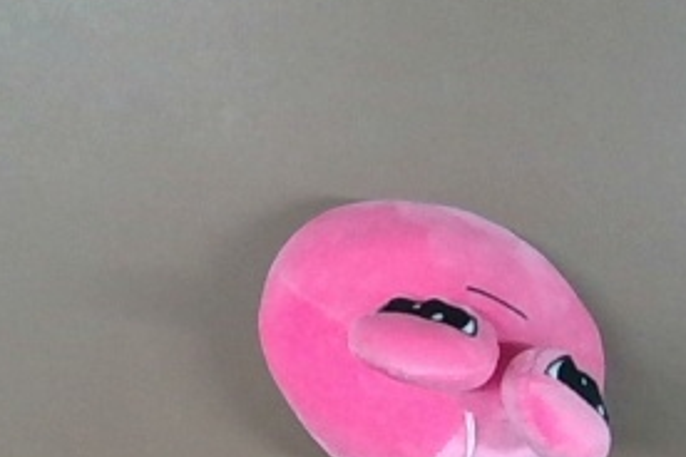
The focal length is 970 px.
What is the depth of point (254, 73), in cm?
57.2
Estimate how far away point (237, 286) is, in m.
0.600
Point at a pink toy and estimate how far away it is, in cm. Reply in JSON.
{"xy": [433, 353], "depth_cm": 40.8}
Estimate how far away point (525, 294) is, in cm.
48.4
